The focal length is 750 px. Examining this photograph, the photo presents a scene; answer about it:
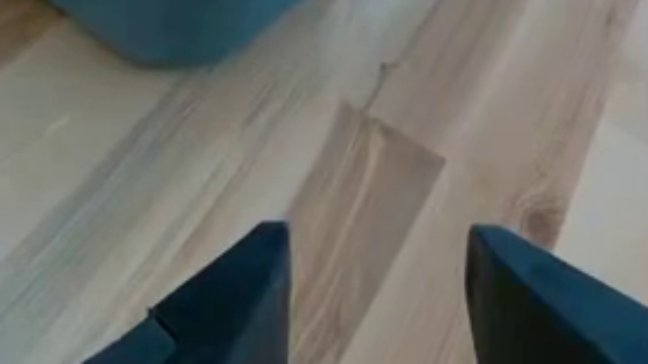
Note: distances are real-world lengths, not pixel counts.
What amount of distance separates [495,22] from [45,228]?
191 mm

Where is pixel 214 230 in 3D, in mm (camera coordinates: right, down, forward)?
(-31, 14, 214)

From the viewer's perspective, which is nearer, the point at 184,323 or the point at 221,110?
the point at 184,323

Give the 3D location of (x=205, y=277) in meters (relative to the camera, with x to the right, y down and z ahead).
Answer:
(-0.014, 0.011, 0.087)

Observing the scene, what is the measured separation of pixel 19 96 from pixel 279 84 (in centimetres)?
8.2

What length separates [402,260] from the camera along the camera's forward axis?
0.741 ft

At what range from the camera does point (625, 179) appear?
10.66 inches

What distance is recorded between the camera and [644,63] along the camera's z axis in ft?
1.023

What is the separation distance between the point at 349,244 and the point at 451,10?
12.2 centimetres

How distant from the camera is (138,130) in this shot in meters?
0.225

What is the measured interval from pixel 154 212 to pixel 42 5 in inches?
3.35

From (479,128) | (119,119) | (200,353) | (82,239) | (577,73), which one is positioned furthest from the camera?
(577,73)

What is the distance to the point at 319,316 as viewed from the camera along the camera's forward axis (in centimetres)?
20.8

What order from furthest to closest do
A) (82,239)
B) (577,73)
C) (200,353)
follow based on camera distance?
(577,73) → (82,239) → (200,353)

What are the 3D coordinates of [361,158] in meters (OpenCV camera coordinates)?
(0.012, -0.008, 0.243)

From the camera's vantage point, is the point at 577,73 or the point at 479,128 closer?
the point at 479,128

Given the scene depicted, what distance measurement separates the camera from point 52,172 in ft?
0.689

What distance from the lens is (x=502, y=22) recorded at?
0.302 m

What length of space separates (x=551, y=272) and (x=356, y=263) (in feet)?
0.440

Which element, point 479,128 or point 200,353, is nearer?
point 200,353

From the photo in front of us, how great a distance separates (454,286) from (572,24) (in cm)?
14.7

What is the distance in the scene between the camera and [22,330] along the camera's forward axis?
18.4 cm

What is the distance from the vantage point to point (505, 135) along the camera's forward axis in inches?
10.48
